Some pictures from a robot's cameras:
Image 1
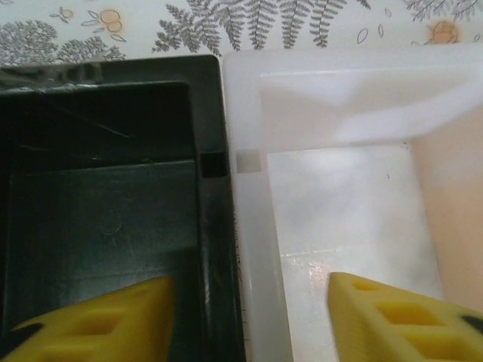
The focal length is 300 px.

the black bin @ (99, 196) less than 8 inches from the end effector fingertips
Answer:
yes
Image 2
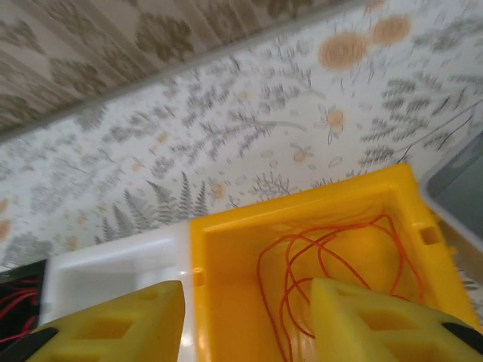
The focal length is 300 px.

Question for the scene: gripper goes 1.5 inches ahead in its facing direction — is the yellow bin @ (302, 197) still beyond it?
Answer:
yes
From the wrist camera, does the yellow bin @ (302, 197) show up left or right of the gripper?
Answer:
right
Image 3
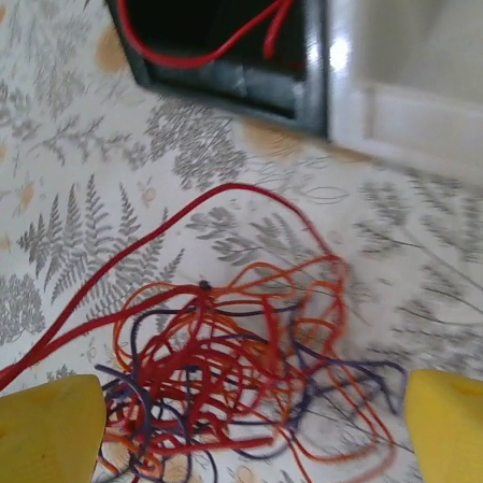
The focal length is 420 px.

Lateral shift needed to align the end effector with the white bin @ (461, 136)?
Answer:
2.7 inches right
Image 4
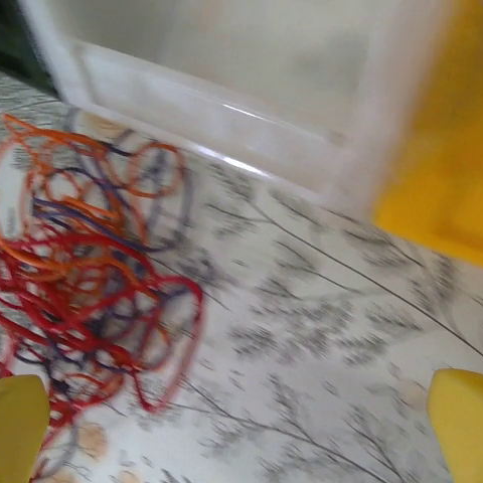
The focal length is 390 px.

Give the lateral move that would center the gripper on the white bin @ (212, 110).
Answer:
0.3 inches left
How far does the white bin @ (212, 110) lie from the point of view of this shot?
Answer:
5.0 inches
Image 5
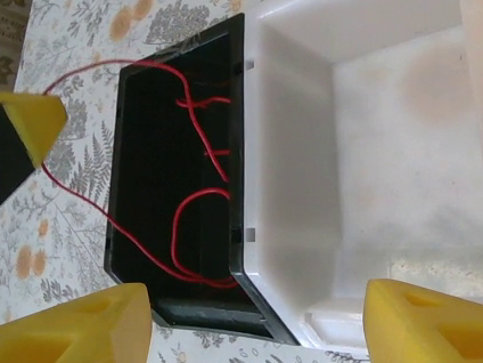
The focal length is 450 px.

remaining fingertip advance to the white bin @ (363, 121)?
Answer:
7.1 inches
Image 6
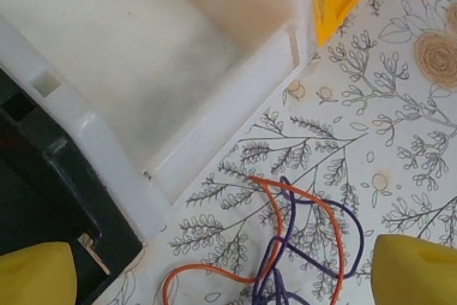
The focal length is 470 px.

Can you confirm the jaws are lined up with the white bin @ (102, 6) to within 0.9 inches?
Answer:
no
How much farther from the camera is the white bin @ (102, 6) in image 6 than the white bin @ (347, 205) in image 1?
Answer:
3.0 inches
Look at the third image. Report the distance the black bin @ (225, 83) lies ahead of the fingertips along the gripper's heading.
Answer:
5.1 inches
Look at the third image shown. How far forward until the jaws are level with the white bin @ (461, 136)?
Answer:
2.6 inches
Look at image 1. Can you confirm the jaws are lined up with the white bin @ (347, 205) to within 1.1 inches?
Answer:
no
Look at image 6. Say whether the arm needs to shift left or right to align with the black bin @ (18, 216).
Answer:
left
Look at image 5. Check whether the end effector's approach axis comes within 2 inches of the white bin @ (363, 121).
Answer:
no
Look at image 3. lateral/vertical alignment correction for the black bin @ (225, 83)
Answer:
0.4 inches left, 2.1 inches up
